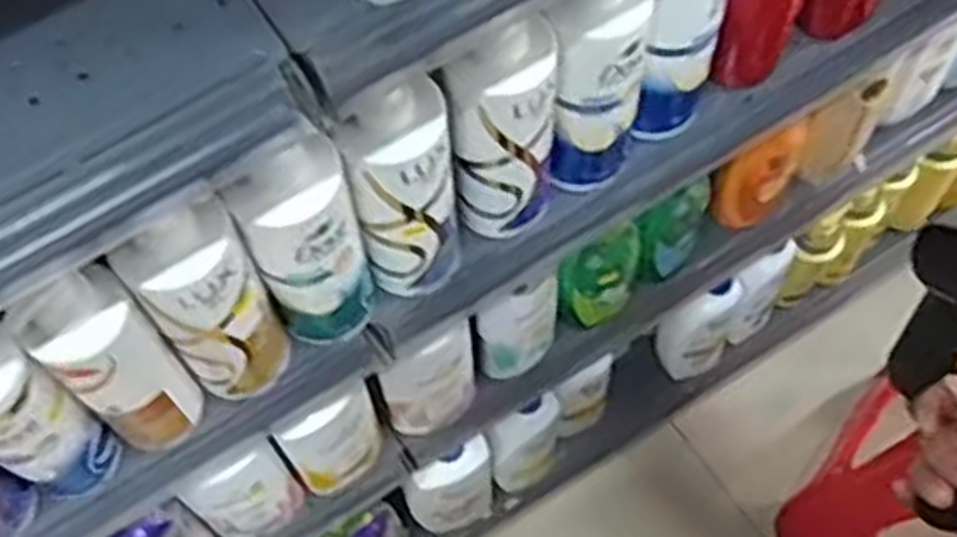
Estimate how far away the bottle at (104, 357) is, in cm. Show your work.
Endpoints: (48, 284), (174, 445)
True size ≈ 13.2 cm
Size in the image = sqrt((174 - 48)^2 + (445 - 284)^2) = 204 px
Focal length ≈ 1030 px
Depth = focal length * true size / size in the image = 1030 * 13.2 / 204 = 66.6 cm
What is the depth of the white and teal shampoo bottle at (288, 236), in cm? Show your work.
Endpoints: (264, 149), (356, 333)
True size ≈ 13.8 cm
Size in the image = sqrt((356 - 264)^2 + (333 - 149)^2) = 206 px
Depth = focal length * true size / size in the image = 1030 * 13.8 / 206 = 69.0 cm
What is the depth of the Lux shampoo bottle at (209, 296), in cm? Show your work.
Endpoints: (150, 216), (276, 381)
True size ≈ 13.8 cm
Size in the image = sqrt((276 - 150)^2 + (381 - 216)^2) = 208 px
Depth = focal length * true size / size in the image = 1030 * 13.8 / 208 = 68.3 cm
